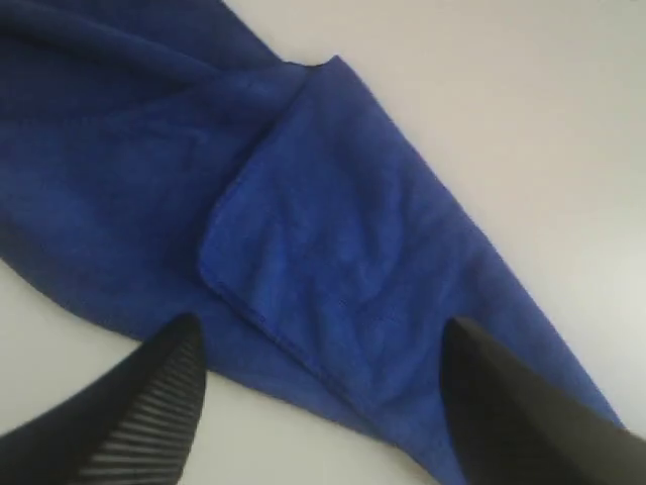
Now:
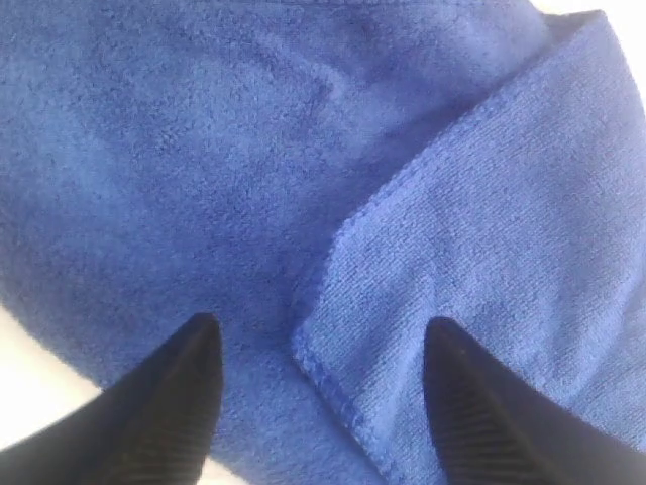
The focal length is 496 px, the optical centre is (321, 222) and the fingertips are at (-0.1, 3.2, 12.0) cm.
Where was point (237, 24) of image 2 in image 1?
[139, 121]
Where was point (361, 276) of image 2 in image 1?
[239, 233]
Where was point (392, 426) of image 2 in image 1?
[276, 313]
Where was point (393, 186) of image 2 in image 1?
[240, 180]
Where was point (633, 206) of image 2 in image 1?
[381, 152]
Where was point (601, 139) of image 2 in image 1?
[349, 123]
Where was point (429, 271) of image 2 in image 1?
[278, 221]
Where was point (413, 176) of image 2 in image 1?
[253, 171]
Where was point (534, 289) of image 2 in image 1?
[343, 216]
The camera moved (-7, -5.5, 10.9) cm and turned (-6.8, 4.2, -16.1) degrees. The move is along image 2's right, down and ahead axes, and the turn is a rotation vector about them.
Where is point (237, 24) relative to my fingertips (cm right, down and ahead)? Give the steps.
Same point in image 1: (139, 121)
Lens distortion: small
Without the rotation = (139, 121) rotated by (6.8, -4.2, 16.1) degrees = (136, -1)
Disparity in x = 136 - 237 = -101 px
Pixels from centre = 136 - 321 = -185 px
Depth = (focal length * move right - pixels from centre * move ahead) / disparity = (496 * (-7) - (-185) * 10.9) / (-101) = (-3472 - (-2016.5)) / (-101) = -1455.5 / (-101) = 14.4 cm
Right of the camera = (x - centre x) * depth / focal length = (237 - 321) * 14.4 / 496 = -2.4 cm
Down from the camera = (y - centre y) * depth / focal length = (24 - 222) * 14.4 / 496 = -5.7 cm
Offset = (right, down, depth) - fingertips = (-2.4, -5.7, 14.4) - (-0.1, 3.2, 12.0) = (-2.3, -8.9, 2.4) cm
Would the fingertips close on that exact spot? no
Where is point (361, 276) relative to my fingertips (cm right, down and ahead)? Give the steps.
Same point in image 1: (239, 233)
Lens distortion: small
Without the rotation = (239, 233) rotated by (6.8, -4.2, 16.1) degrees = (209, 146)
Disparity in x = 209 - 361 = -152 px
Pixels from centre = 209 - 321 = -112 px
Depth = (focal length * move right - pixels from centre * move ahead) / disparity = (496 * (-7) - (-112) * 10.9) / (-152) = (-3472 - (-1220.8)) / (-152) = -2251.2 / (-152) = 14.8 cm
Right of the camera = (x - centre x) * depth / focal length = (361 - 321) * 14.8 / 496 = 1.2 cm
Down from the camera = (y - centre y) * depth / focal length = (276 - 222) * 14.8 / 496 = 1.6 cm
Offset = (right, down, depth) - fingertips = (1.2, 1.6, 14.8) - (-0.1, 3.2, 12.0) = (1.3, -1.6, 2.8) cm
Would the fingertips close on that exact spot? no
